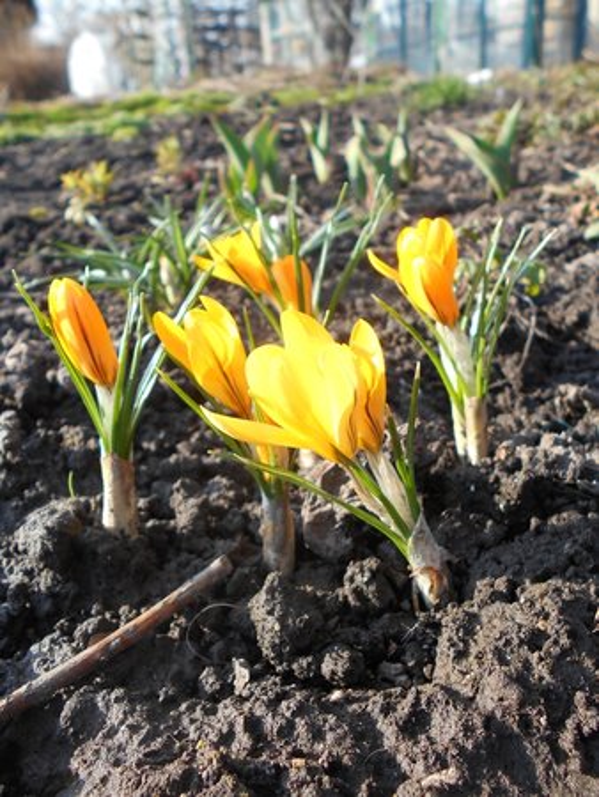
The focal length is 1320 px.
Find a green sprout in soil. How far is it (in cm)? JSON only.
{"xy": [493, 151], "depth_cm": 77.3}
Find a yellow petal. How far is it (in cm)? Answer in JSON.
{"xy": [218, 355], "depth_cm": 37.1}
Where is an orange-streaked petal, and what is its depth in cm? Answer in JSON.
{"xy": [371, 383], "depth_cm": 34.5}
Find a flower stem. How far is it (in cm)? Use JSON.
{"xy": [427, 564], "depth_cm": 37.6}
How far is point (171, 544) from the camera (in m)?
0.436
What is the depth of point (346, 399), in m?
0.328
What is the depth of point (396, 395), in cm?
51.3
